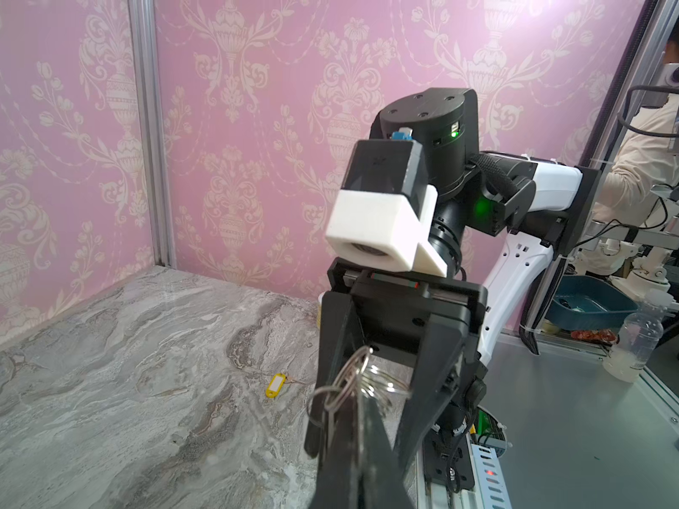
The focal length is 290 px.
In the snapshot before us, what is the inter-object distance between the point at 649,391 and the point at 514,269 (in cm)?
53.4

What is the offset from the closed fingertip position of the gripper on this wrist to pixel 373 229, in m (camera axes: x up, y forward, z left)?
(0.058, 0.013, -0.007)

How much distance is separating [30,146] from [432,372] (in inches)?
29.14

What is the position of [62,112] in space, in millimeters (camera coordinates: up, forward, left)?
(248, 569, 514)

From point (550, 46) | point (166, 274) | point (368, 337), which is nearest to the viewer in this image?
point (368, 337)

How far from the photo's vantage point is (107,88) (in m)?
0.634

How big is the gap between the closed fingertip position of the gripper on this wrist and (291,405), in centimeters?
44.1

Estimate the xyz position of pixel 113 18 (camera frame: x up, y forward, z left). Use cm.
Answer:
(45.3, 61.4, 46.0)

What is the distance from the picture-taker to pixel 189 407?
1.534 feet

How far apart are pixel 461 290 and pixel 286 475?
14.74 inches

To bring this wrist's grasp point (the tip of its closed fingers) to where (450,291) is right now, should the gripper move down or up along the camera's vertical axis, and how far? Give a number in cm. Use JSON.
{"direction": "up", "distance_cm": 2.9}

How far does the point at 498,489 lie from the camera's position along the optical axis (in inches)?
15.60

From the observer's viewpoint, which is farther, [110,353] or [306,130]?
[306,130]

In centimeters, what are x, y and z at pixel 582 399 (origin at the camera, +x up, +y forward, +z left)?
(-27.7, 55.1, -49.7)

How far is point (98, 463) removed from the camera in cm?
39.1

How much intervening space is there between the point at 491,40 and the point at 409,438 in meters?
0.682

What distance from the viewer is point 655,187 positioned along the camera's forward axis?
1.736ft

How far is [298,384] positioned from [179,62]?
2.364 ft

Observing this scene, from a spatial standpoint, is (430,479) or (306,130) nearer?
(430,479)

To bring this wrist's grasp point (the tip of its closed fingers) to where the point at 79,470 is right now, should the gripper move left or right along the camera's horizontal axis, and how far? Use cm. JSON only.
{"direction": "left", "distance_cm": 32.6}

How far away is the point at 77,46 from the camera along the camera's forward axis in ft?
1.858

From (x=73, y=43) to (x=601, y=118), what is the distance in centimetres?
102.1

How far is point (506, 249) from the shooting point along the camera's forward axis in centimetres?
43.0

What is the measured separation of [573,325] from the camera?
27.06 inches

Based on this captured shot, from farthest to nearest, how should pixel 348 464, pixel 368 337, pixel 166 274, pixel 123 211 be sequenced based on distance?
pixel 166 274, pixel 123 211, pixel 368 337, pixel 348 464

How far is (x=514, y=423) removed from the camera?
492mm

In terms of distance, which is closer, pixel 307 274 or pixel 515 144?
pixel 515 144
